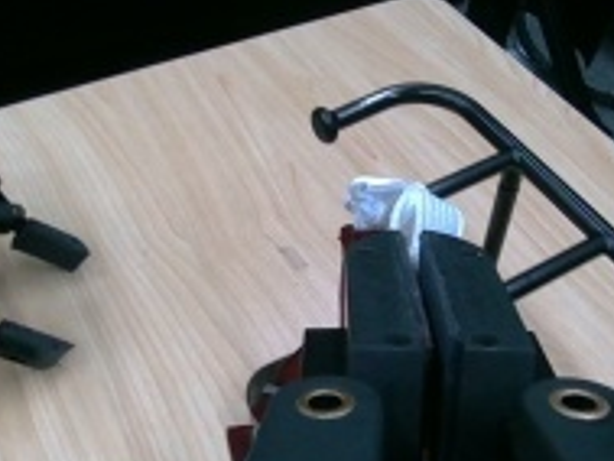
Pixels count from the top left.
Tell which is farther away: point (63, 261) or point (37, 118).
Comparing how far point (63, 261) and point (37, 118) are from the camera, the farther is point (37, 118).

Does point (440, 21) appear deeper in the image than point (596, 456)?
yes

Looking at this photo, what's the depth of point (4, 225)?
The distance from the camera to point (4, 225) comes out to 40.9cm.

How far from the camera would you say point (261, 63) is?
From where the picture was taken, point (261, 63) is about 59.0cm away.

